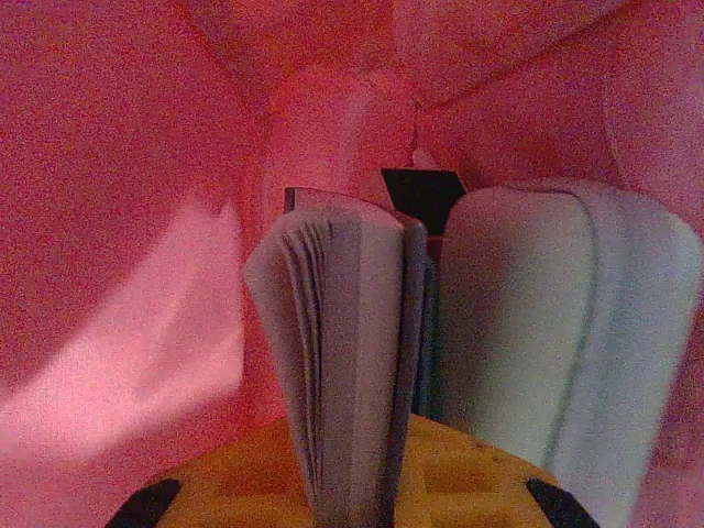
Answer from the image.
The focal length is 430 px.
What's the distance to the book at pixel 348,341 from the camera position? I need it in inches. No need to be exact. 2
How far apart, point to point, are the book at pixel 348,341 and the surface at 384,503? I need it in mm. 27
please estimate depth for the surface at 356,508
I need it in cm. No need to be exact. 6
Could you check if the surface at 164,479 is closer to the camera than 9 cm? Yes.
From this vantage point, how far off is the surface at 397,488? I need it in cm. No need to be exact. 6
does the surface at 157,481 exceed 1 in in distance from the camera Yes.
